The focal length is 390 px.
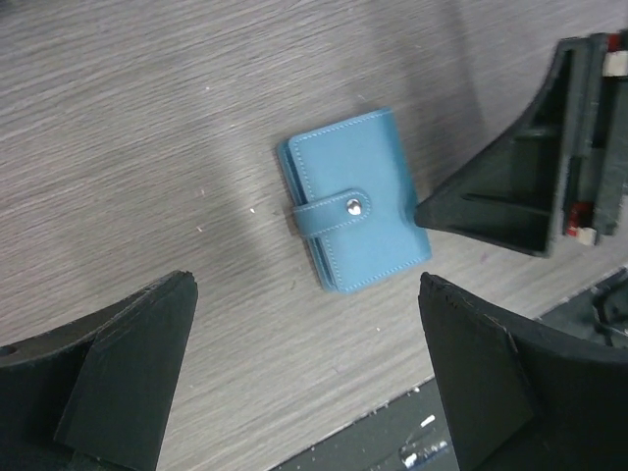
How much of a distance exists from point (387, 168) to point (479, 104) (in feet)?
0.32

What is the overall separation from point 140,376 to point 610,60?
0.20m

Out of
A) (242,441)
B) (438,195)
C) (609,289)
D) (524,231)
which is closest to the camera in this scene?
(524,231)

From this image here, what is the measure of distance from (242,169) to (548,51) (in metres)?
0.25

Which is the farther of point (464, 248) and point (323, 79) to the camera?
point (464, 248)

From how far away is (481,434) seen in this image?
96 mm

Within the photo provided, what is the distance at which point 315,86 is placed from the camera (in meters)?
0.25

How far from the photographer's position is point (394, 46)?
25.9cm

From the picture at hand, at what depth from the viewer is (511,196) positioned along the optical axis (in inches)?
8.12

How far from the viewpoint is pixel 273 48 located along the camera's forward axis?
0.782ft

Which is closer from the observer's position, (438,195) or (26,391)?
(26,391)

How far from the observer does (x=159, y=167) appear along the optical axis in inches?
8.98

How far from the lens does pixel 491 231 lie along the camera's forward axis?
22.1cm

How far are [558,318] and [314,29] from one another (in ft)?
0.98

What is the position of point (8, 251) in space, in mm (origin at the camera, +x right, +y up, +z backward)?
(-171, -8, -212)

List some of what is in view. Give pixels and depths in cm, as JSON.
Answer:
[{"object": "small light-blue stitched wallet", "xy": [355, 201], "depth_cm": 24.3}]

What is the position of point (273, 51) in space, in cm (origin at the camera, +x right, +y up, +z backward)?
(-2.6, 11.6, -23.8)

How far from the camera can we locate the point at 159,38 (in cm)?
22.1
